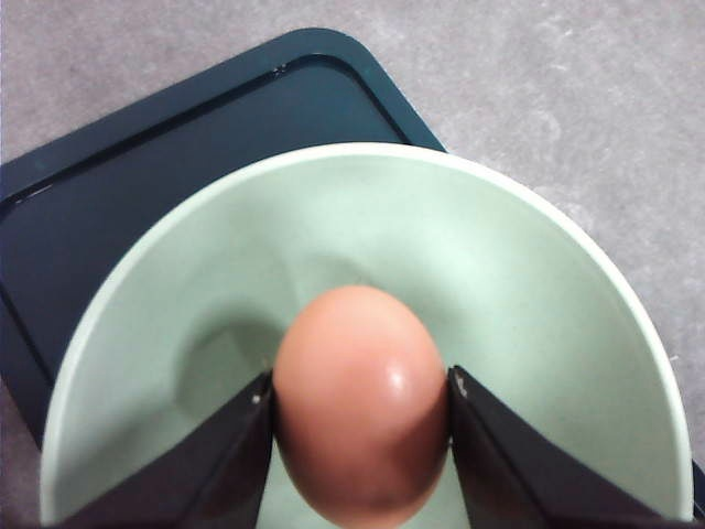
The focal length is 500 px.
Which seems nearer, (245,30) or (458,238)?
(458,238)

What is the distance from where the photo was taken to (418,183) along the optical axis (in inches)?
5.09

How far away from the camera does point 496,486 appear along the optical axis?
0.090 meters

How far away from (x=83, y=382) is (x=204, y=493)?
0.045m

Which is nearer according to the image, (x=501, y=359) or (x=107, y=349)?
(x=107, y=349)

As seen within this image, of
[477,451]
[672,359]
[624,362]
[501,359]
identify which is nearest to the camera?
[477,451]

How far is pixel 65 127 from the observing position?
0.186 metres

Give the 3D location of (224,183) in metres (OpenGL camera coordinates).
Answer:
(-0.033, 0.018, -0.115)

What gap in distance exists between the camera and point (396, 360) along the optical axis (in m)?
0.111

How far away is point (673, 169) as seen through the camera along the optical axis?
8.35 inches

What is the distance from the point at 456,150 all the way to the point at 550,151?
0.040 metres

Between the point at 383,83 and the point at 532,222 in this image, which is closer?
the point at 532,222

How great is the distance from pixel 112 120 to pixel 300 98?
69 mm

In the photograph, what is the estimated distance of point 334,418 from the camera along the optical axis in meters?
0.107

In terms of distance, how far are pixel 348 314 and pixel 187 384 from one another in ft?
0.170

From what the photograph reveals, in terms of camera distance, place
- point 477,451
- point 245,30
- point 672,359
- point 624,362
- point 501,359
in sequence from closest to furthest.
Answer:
1. point 477,451
2. point 624,362
3. point 501,359
4. point 672,359
5. point 245,30

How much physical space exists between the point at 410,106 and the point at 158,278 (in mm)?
123

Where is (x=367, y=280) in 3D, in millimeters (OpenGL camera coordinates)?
(0, -5, -156)

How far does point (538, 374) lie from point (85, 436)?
0.112 meters

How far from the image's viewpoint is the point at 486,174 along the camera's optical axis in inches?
4.88

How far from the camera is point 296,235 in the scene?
0.138 m

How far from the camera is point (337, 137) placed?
0.195 meters

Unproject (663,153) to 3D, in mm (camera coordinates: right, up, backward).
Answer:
(126, 47, -214)
